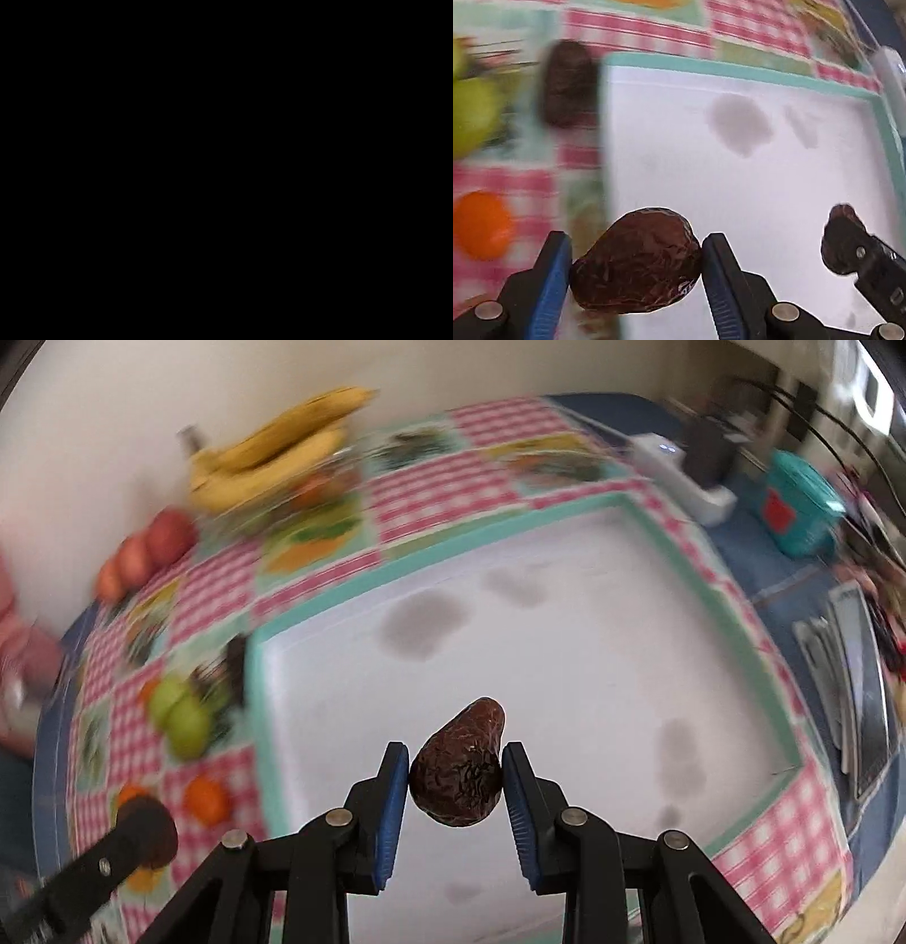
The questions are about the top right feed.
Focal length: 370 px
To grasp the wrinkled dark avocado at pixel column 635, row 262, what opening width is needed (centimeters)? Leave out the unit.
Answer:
4.3
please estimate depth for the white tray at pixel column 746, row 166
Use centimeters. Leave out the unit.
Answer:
25.9
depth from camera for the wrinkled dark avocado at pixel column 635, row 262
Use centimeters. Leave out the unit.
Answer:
10.8
